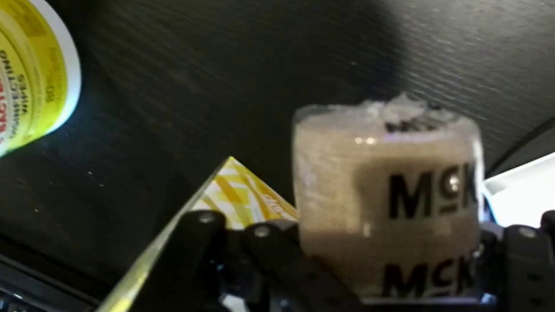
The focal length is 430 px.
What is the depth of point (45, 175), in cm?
32.6
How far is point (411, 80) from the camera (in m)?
0.262
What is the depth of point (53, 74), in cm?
25.5
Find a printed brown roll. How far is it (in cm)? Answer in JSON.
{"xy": [388, 157], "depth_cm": 10.8}
